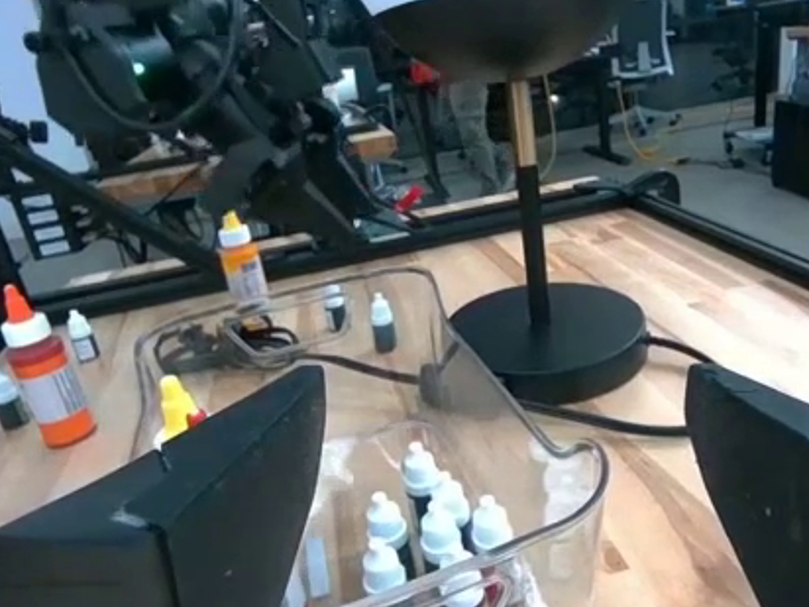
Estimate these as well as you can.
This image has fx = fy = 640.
Question: From the camera's view, the space between the orange bottle seen at (42, 366) and the yellow bottle seen at (238, 252) lies on which side of the orange bottle seen at (42, 366), left or right?
Answer: right

Question: Which side of the yellow bottle seen at (238, 252) is the inner side, facing the orange bottle seen at (42, 366), in the image, left or right?
Answer: left

Question: With y measured upward from the image's bottom edge, is the y of the orange bottle seen at (42, 366) less than the y of the yellow bottle seen at (238, 252)?
Answer: yes

Question: Going from the bottom of the image toward the top, which do you get to later: the orange bottle seen at (42, 366) or the yellow bottle seen at (238, 252)?
Answer: the yellow bottle

